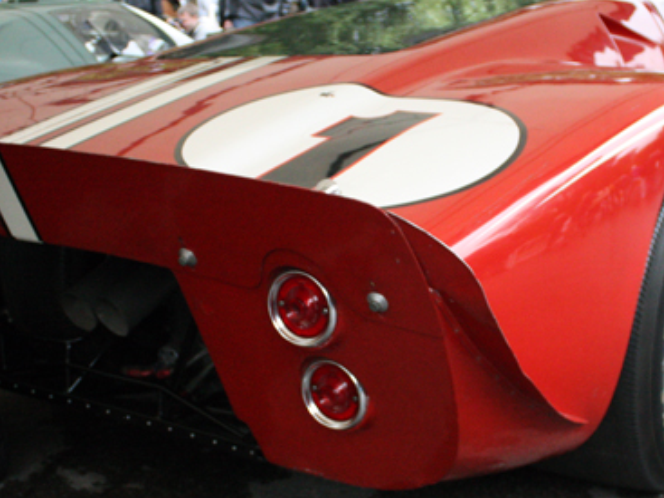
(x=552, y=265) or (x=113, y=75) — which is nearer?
(x=552, y=265)

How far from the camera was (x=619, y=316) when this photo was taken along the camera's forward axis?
1.85 m

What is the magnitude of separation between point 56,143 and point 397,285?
807 mm

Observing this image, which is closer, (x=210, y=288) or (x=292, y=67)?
(x=210, y=288)

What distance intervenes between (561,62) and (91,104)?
1181 millimetres

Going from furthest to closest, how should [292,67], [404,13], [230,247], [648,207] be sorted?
[404,13]
[292,67]
[648,207]
[230,247]

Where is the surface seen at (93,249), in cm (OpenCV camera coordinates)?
(-43, 0, 178)

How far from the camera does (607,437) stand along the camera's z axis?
205 centimetres

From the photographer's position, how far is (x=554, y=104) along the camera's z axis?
196cm

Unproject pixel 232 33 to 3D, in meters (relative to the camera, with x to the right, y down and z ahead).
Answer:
(-0.32, -0.68, 3.09)

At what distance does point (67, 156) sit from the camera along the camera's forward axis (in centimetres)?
174

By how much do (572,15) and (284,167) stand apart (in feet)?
4.26

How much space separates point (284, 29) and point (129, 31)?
8.46ft

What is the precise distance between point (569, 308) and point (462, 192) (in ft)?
0.95

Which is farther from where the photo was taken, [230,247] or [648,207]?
[648,207]

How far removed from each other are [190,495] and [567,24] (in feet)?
5.13

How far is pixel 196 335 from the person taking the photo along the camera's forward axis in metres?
2.20

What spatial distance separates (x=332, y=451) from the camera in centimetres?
172

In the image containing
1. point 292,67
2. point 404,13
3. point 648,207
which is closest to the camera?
point 648,207

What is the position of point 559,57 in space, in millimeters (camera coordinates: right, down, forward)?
(589, -496, 2531)

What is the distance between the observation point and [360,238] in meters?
1.46

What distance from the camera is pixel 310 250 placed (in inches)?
59.9

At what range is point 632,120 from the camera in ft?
6.33
